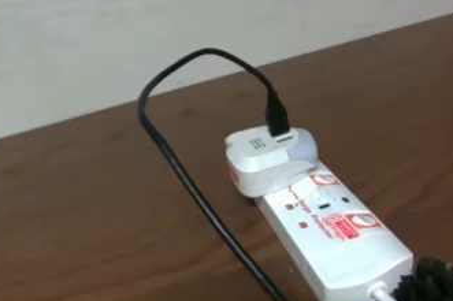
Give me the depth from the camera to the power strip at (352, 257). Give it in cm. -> 27.6
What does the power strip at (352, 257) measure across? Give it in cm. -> 6.4
